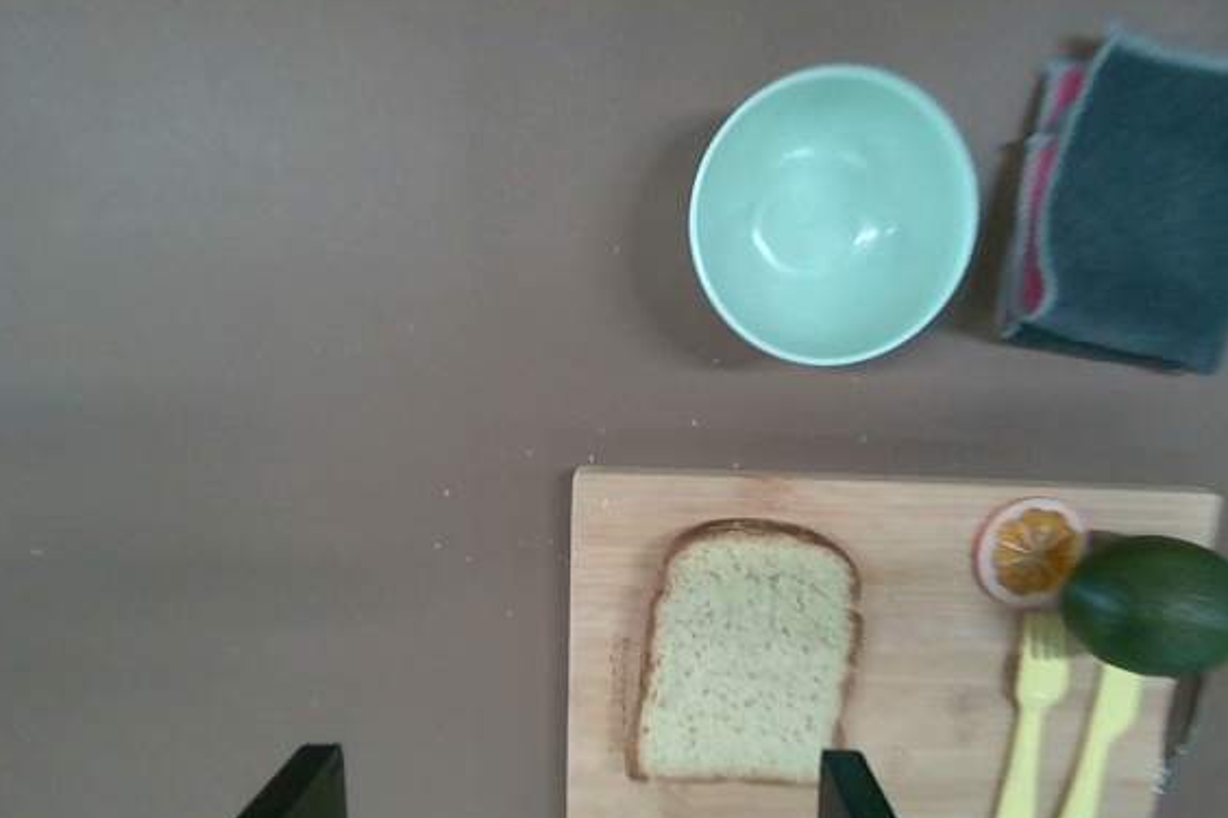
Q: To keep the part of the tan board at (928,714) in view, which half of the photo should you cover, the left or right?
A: Left.
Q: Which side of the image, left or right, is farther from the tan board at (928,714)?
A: Left.
